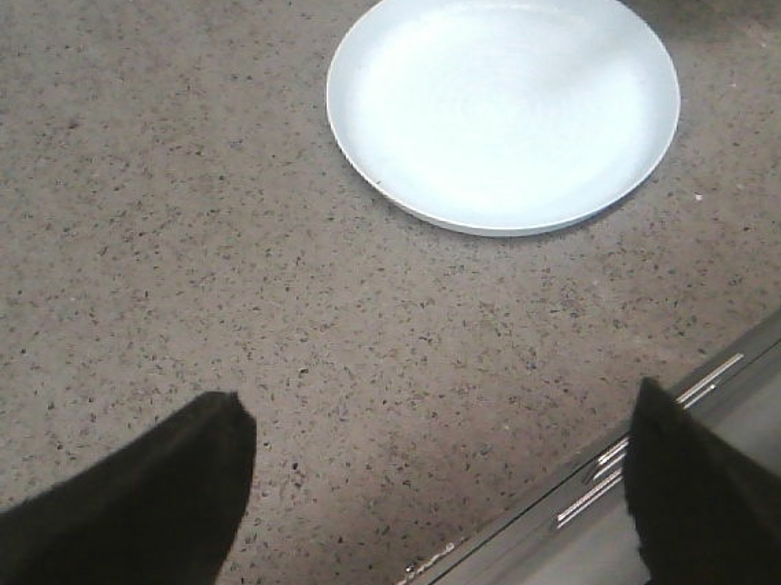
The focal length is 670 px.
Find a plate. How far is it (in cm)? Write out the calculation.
Pixel: (501, 113)
Edges: (328, 113), (678, 113)
Apparent span = 678 − 328 = 350 px
Actual span ≈ 18.0 cm
Distance from the camera = focal length × actual span / apparent span = 670 × 18.0 / 350 = 34.5 cm
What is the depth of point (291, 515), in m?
0.27
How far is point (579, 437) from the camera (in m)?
0.28
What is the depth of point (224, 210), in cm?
34.2
